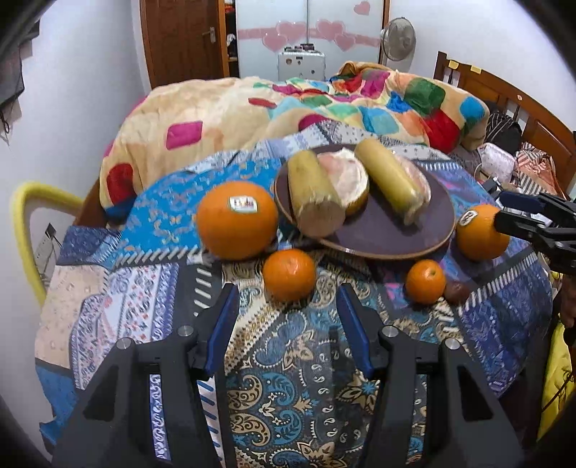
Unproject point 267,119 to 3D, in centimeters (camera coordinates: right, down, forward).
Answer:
(-5.0, -26.9, 47.8)

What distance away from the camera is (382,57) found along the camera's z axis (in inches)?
55.46

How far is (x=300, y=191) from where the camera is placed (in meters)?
0.163

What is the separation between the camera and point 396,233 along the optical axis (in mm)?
185

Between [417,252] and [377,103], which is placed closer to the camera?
[417,252]

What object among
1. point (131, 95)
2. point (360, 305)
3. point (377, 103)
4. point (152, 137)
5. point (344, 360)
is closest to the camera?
point (360, 305)

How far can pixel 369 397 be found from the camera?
0.330 ft

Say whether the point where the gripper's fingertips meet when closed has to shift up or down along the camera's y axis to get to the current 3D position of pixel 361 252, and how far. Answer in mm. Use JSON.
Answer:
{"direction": "up", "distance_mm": 20}

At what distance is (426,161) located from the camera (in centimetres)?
28.8

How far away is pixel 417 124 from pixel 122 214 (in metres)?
0.855

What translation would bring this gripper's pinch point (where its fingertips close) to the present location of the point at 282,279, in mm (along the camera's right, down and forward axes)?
(-4, -5, 8)

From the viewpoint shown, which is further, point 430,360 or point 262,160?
point 262,160

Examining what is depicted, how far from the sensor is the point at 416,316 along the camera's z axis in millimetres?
136

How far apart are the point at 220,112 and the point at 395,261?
50.8 centimetres

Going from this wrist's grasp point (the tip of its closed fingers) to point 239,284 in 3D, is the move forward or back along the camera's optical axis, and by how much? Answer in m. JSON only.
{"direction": "forward", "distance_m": 0.033}

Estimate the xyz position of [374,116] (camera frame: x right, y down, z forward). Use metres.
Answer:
(0.239, -0.324, 0.527)

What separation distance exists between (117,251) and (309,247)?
0.207m

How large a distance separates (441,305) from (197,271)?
0.662 feet

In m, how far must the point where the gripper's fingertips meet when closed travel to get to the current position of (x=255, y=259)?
0.059

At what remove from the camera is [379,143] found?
0.724 feet

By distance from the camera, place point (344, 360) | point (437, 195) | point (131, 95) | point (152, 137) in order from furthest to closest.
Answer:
point (131, 95)
point (152, 137)
point (437, 195)
point (344, 360)

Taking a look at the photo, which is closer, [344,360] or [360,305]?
[360,305]

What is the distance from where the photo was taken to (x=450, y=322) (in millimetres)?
128

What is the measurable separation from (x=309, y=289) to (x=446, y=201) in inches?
7.07

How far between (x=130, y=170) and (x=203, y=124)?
22.3 cm

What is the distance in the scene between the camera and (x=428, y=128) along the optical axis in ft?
1.682

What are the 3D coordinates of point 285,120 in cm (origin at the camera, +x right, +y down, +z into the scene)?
(-0.7, -23.5, 42.3)
